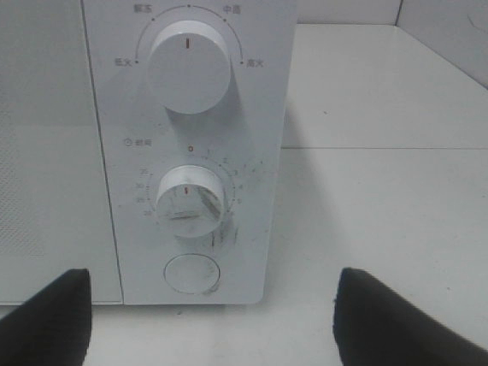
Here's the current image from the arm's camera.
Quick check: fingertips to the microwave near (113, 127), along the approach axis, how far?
Looks like 11.3cm.
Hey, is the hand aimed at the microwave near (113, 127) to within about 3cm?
no
